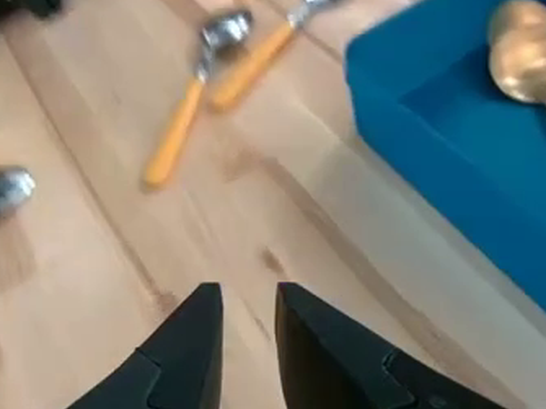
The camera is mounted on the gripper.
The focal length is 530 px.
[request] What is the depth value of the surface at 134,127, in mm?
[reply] I'd estimate 401 mm.
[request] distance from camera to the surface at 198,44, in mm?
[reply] Estimated at 445 mm.
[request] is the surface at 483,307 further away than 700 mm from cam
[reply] No.
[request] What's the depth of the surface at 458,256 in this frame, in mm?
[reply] 323 mm.
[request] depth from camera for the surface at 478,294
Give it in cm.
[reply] Roughly 31.0 cm from the viewpoint.
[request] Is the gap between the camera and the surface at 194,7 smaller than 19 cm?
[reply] No.
